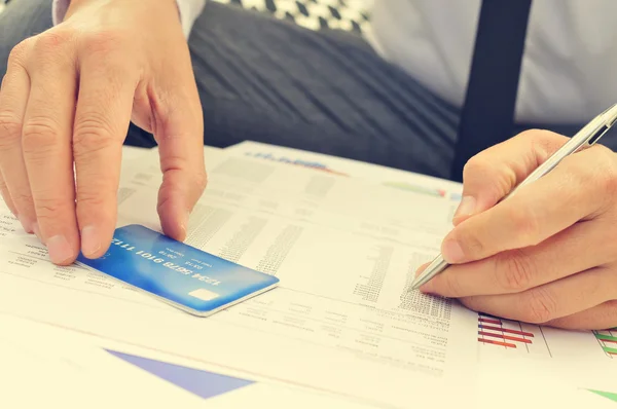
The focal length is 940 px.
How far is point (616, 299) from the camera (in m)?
0.36
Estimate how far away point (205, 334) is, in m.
0.33
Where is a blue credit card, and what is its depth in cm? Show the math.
Location: (178, 271)
Endpoints: (79, 255), (275, 286)
Apparent size = √((275 - 79)² + (286 - 255)²) = 198 px
Actual size ≈ 7.6 cm
Depth = focal length × actual size / apparent size = 940 × 7.6 / 198 = 36.1 cm
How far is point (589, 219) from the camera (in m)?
0.36
